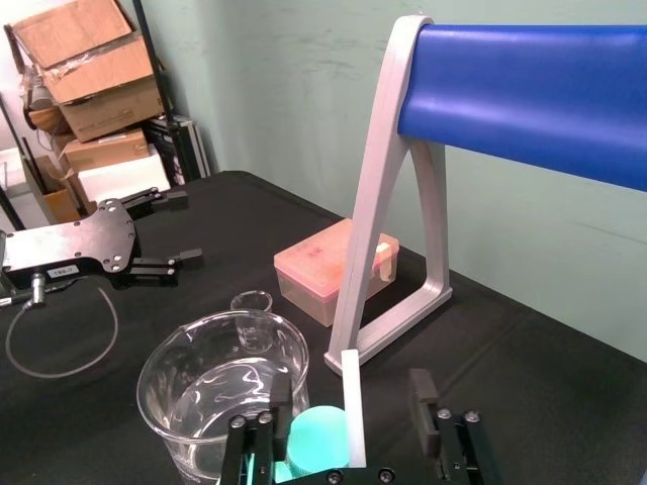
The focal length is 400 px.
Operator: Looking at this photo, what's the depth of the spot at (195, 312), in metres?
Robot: 0.445 m from the camera.
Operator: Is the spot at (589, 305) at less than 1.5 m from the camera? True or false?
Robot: true
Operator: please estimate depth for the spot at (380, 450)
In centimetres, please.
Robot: Roughly 29.9 cm from the viewpoint.
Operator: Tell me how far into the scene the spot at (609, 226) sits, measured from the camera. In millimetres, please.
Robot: The spot at (609, 226) sits about 565 mm away.
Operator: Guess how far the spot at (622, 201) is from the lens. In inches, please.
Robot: The depth is 21.2 in.
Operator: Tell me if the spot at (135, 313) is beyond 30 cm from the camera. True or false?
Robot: true
